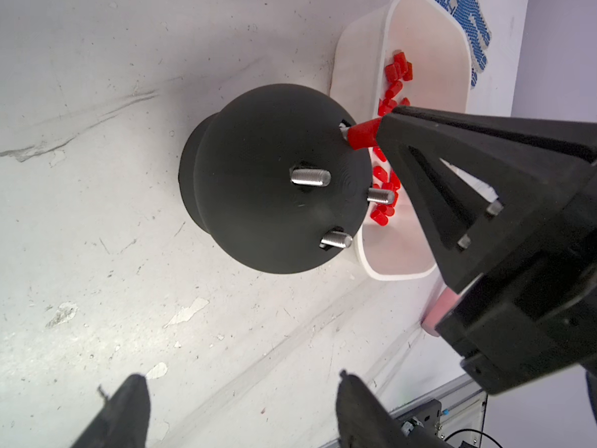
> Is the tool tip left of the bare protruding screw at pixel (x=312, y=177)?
yep
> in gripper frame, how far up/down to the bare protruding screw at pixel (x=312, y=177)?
The gripper should go 2 centimeters up.
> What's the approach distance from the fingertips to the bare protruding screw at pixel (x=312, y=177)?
10 centimeters more.
